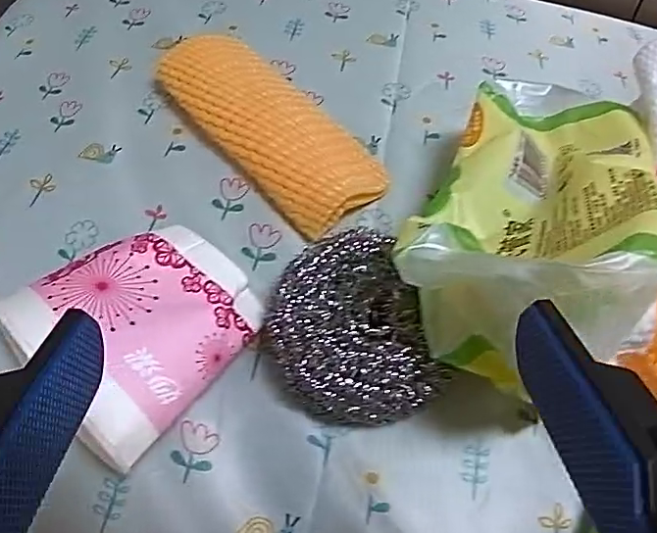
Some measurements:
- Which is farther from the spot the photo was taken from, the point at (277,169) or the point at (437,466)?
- The point at (277,169)
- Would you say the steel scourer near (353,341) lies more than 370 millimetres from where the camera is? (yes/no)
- No
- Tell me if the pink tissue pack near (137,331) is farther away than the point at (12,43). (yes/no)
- No
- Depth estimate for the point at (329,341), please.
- About 206 millimetres
